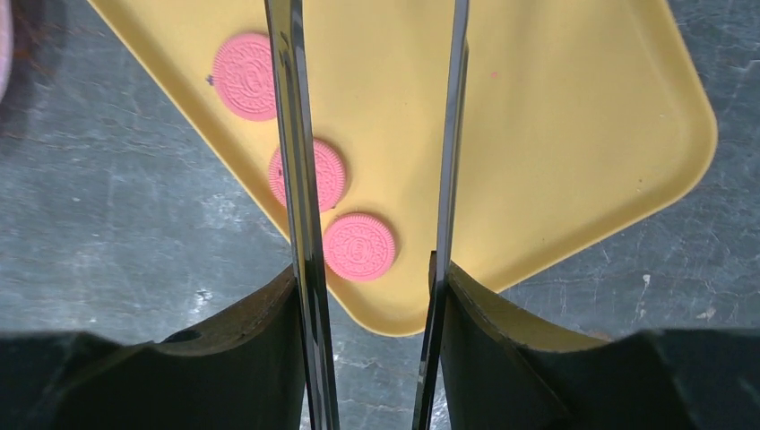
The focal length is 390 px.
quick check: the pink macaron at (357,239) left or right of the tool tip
left
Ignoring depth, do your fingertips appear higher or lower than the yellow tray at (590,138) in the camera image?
lower
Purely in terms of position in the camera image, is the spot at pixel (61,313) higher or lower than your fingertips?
lower
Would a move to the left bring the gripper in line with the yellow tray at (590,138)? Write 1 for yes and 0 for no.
0
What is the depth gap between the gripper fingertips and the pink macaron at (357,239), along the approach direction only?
5.5 cm
